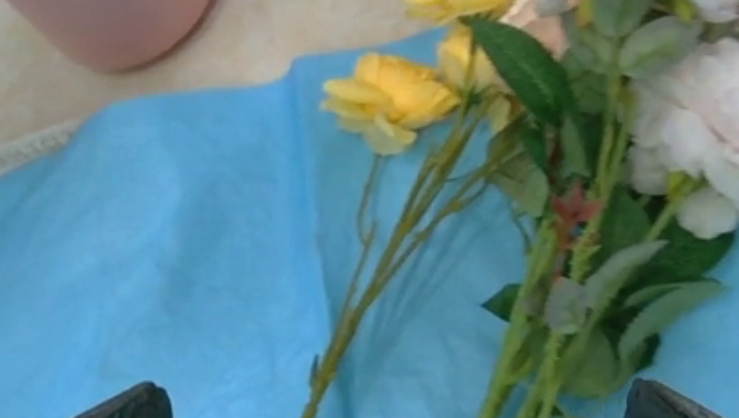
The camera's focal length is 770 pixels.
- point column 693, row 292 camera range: 296 millimetres
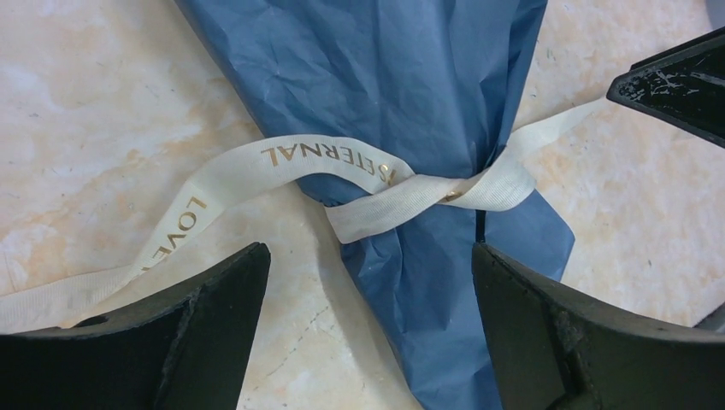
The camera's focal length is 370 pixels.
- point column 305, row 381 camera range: 208 millimetres
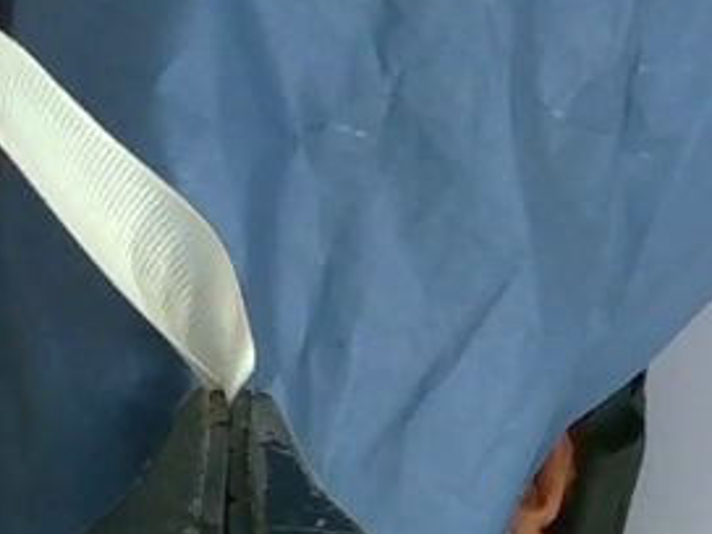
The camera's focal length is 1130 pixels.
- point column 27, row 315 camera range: 157 millimetres
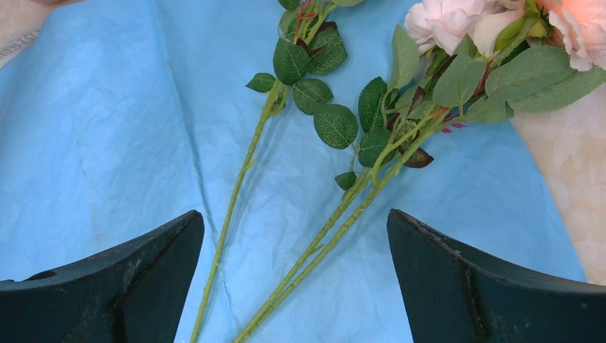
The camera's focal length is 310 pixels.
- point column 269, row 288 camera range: 268 millimetres
